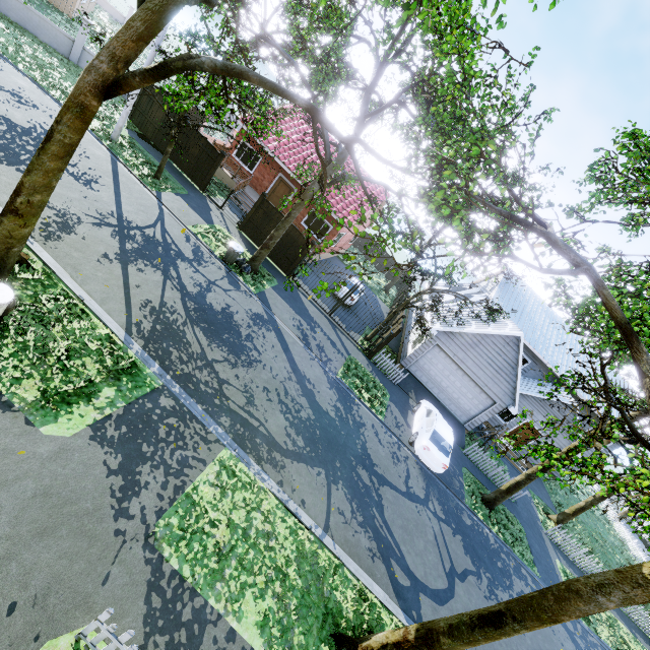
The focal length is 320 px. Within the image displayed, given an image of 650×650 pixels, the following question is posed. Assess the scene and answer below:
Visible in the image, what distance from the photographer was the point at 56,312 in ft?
25.4

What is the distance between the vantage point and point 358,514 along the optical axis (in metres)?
9.95

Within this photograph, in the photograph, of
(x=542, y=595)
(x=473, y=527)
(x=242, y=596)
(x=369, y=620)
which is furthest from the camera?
(x=473, y=527)

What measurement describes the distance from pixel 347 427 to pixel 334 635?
648 centimetres

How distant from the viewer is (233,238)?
17.5 meters

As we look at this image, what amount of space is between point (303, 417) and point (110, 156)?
14625 millimetres

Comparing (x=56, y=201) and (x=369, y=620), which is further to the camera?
(x=56, y=201)

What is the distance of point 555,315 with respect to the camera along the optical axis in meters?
28.2

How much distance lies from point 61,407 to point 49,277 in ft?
12.9

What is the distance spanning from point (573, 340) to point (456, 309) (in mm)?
12879

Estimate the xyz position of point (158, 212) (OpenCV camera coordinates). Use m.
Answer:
(-7.32, -4.95, 14.34)

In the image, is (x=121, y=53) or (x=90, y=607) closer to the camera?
(x=90, y=607)

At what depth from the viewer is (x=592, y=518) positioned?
2769cm

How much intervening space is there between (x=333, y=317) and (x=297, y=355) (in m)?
6.06

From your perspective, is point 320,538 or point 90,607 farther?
point 320,538

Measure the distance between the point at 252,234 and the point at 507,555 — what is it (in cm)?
2017

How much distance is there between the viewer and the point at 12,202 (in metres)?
6.74

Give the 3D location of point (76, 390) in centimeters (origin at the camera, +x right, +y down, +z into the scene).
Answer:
(-521, 137, 681)

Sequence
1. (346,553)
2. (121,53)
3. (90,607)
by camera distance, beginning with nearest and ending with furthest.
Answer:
(90,607)
(121,53)
(346,553)

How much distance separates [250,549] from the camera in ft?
22.9

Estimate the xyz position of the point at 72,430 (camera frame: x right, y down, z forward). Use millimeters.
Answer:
(-4850, 2020, 6246)

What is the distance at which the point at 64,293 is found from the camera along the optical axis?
27.2 ft

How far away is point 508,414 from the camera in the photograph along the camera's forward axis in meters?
24.2
